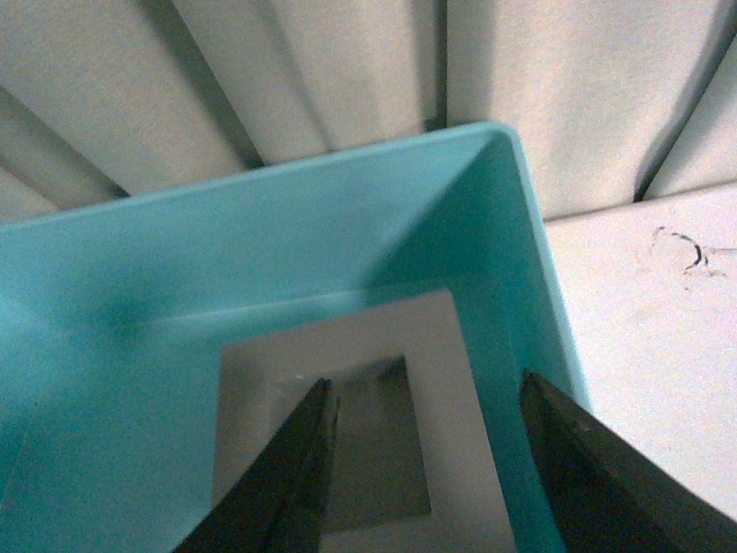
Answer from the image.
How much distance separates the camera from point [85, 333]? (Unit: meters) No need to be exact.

Roughly 0.31 meters from the viewpoint.

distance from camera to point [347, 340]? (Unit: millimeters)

I'd say 171 millimeters.

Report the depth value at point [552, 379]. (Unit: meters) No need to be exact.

I'd estimate 0.15 meters.

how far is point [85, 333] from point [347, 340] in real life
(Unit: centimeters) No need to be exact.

That's roughly 23 centimeters.

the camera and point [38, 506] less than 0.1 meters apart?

no

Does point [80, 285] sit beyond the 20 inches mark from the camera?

no

